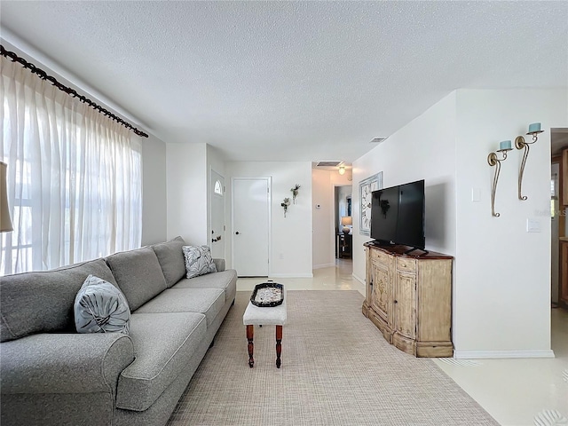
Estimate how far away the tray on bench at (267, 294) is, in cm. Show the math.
Endpoints: (250, 297), (284, 296)
Actual size ≈ 32.2 cm
Size in the image = √((284 - 250)² + (297 - 296)²) = 34 px
Focal length ≈ 260 px
Distance from the camera = focal length × actual size / size in the image = 260 × 32.2 / 34 = 246.2 cm
